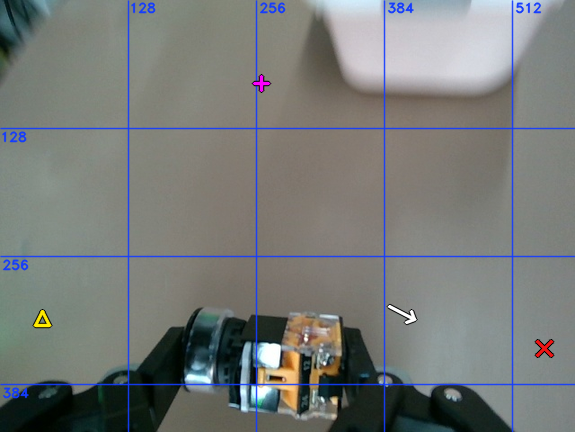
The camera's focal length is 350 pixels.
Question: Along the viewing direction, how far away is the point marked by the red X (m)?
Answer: About 0.288 m.

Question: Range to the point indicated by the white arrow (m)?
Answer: About 0.321 m.

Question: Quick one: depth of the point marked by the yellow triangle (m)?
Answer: About 0.431 m.

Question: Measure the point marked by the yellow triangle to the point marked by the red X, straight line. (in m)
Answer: About 0.541 m.

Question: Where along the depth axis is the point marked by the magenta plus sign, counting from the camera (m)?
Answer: About 0.460 m.

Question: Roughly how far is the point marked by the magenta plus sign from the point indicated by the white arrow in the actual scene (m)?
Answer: About 0.342 m.

